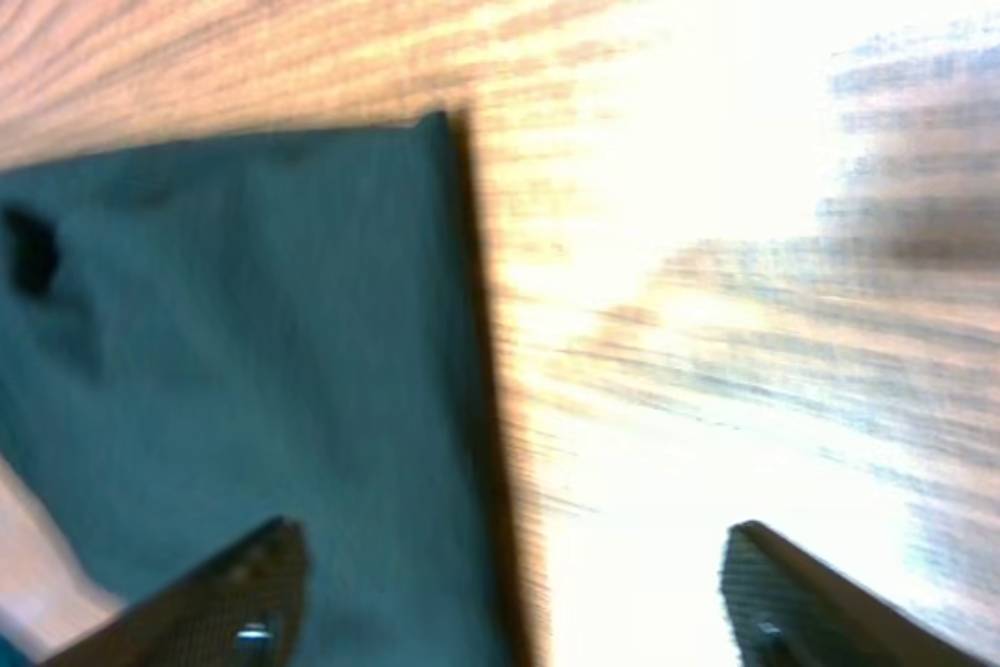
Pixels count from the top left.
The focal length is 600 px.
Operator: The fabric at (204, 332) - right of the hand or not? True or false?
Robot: false
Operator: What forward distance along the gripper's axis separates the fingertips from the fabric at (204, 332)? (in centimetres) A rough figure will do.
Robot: 14
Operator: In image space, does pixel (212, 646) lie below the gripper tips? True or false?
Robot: true
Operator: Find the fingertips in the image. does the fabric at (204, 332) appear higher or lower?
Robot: higher
